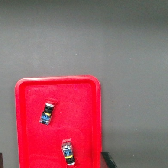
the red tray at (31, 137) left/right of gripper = left
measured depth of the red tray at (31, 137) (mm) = 562
